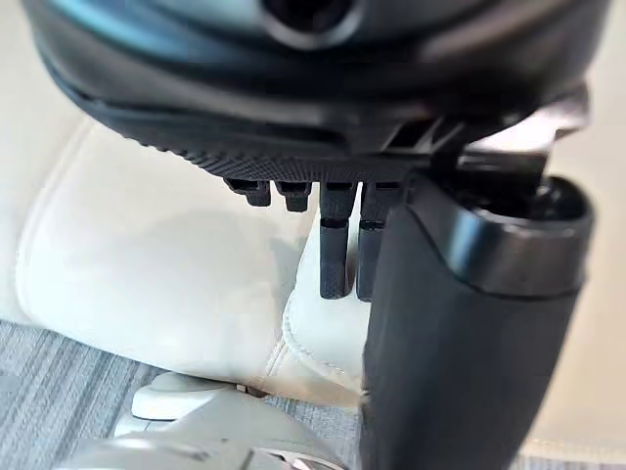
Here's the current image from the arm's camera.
If you measured from the camera, how much farther would the pale sofa leather seen at (x=147, y=264) be than the spot at (x=602, y=416)?
(A) 0.05 metres
(B) 0.08 metres
(C) 0.13 metres
(D) 0.03 metres
Answer: B
Depth of the spot at (x=332, y=249) from the viewer?
(A) 0.30 metres
(B) 0.14 metres
(C) 0.07 metres
(D) 0.64 metres
Answer: B
The spot at (x=37, y=266) — depth?
(A) 0.21 metres
(B) 0.71 metres
(C) 0.39 metres
Answer: A
distance from the pale sofa leather seen at (x=147, y=264) to the spot at (x=365, y=290)?
(A) 0.09 metres
(B) 0.16 metres
Answer: B
between the spot at (x=28, y=160) and the spot at (x=365, y=290) which is further from camera
(A) the spot at (x=28, y=160)
(B) the spot at (x=365, y=290)
Answer: A
How far does the camera sit from the spot at (x=365, y=273)?
(A) 0.15 metres
(B) 0.24 metres
Answer: A
